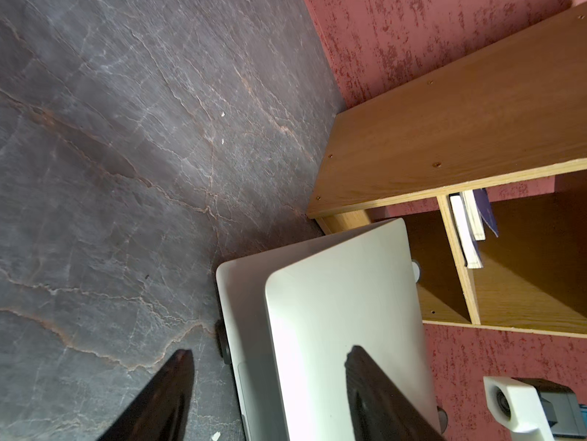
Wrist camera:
Is pixel column 533, row 272 nearer than 20 centimetres to the camera or not?
1: No
2: Yes
Answer: 1: No
Is pixel column 32, row 417 nearer than 5 centimetres to the camera or not?
1: No
2: Yes
Answer: 1: No
Is pixel column 227, row 355 nearer than 48 centimetres to the camera or not?
1: Yes
2: No
Answer: 1: Yes
Is pixel column 2, row 316 nearer than 6 centimetres to the camera or not?
1: No
2: Yes
Answer: 1: No
Is pixel column 391, row 84 nearer than 80 centimetres to the camera or not?
1: No
2: Yes
Answer: 2: Yes
Is pixel column 308, row 125 nearer than 30 centimetres to the camera or not?
1: Yes
2: No
Answer: 2: No
Tell me the distance from the viewpoint to pixel column 282, row 189.
1: 63 centimetres
2: 33 centimetres
Answer: 2: 33 centimetres
Find the distance between pixel column 227, row 355 and pixel column 533, row 272.
1: 16 centimetres
2: 30 centimetres
3: 96 centimetres
4: 53 centimetres
Answer: 4: 53 centimetres
